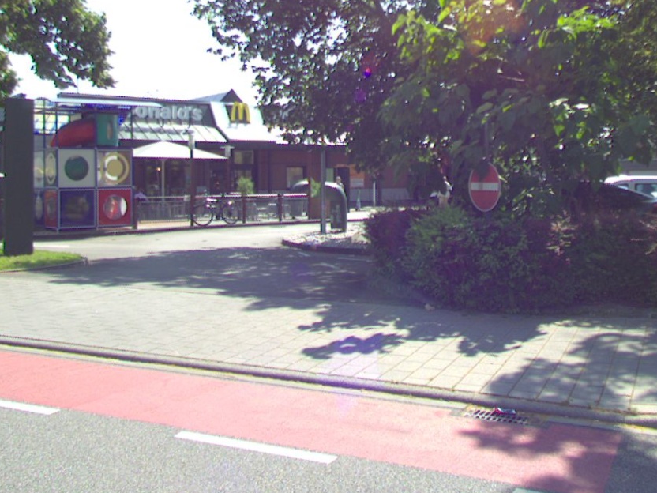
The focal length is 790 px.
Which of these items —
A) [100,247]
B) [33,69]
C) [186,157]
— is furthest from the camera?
[186,157]

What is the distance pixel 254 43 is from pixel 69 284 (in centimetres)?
834

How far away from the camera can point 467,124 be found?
32.5 feet

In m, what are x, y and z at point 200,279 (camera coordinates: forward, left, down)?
(12.46, 2.01, 0.48)

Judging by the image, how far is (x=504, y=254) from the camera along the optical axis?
27.3 ft

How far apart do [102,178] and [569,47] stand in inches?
716

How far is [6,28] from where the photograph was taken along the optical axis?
1623cm

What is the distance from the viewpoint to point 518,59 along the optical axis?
31.3ft

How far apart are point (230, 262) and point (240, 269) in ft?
5.15

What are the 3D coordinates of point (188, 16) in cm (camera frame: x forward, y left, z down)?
(1735, 317, -503)

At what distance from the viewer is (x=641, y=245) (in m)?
8.34

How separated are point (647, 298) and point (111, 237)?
61.1ft

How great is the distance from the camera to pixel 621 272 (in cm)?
860

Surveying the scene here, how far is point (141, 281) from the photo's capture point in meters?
11.9

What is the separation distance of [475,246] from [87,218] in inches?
726

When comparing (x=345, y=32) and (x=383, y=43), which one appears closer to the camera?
(x=383, y=43)

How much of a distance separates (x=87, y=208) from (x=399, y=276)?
16931 mm

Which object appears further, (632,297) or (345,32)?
(345,32)

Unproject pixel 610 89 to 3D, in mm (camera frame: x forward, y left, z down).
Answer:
(12565, -4558, -2466)

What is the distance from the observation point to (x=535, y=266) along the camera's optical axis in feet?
27.4

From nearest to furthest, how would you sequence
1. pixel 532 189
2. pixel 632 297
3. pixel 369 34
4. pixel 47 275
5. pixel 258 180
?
1. pixel 632 297
2. pixel 532 189
3. pixel 47 275
4. pixel 369 34
5. pixel 258 180

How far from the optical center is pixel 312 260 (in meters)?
16.7

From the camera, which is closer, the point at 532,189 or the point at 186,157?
the point at 532,189
